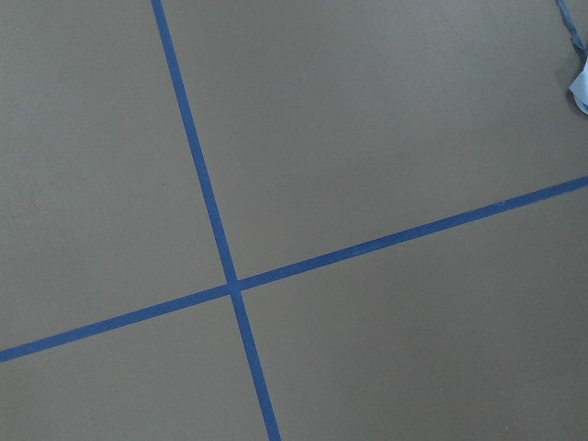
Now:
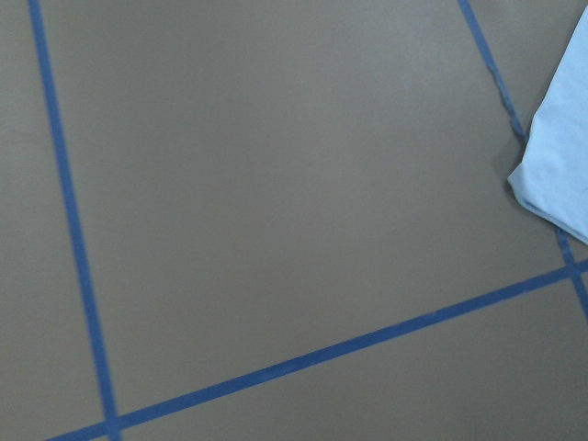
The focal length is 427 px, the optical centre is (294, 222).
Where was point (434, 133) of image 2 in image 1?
[501, 49]
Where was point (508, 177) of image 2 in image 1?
[570, 86]
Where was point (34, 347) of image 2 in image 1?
[166, 225]
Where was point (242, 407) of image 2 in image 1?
[338, 276]
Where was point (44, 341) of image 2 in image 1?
[174, 220]
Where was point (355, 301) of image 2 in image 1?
[433, 191]
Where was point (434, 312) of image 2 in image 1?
[503, 201]
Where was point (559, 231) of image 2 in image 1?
out of view
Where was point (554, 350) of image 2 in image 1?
out of view
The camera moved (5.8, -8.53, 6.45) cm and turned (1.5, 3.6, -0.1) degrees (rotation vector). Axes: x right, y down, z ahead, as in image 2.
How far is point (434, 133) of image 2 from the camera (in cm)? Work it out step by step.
Same point in image 1: (501, 49)
Lens distortion: small
With the camera's turn undone = (501, 49) rotated by (-1.5, -3.6, 0.1) degrees = (467, 67)
Parallax in y = 67 - 133 = -66 px
Pixels from centre = 67 - 222 = -155 px
Depth = (focal length * move down - pixels from centre * move ahead) / parallax = (427 * (-8.53) - (-155) * 6.45) / (-66) = (-3642.31 - (-999.75)) / (-66) = -2642.56 / (-66) = 40.0 cm
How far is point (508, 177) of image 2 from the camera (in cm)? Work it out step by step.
Same point in image 1: (570, 86)
Lens distortion: small
With the camera's turn undone = (570, 86) rotated by (-1.5, -3.6, 0.1) degrees = (532, 103)
Parallax in y = 103 - 177 = -74 px
Pixels from centre = 103 - 222 = -119 px
Depth = (focal length * move down - pixels from centre * move ahead) / parallax = (427 * (-8.53) - (-119) * 6.45) / (-74) = (-3642.31 - (-767.55)) / (-74) = -2874.76 / (-74) = 38.8 cm
